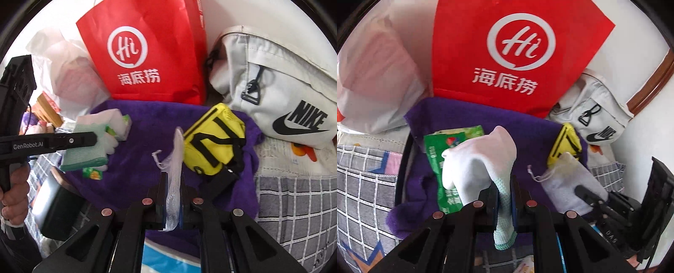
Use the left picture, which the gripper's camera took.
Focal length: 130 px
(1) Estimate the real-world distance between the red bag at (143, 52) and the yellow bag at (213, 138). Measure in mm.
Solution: 173 millimetres
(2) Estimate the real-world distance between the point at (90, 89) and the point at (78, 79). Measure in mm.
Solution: 42 millimetres
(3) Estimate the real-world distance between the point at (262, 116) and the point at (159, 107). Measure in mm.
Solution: 188 millimetres
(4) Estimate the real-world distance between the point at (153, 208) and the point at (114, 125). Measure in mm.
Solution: 163 millimetres
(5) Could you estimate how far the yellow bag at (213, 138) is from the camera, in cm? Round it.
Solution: 15 centimetres
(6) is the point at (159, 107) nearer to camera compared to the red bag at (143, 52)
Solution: No
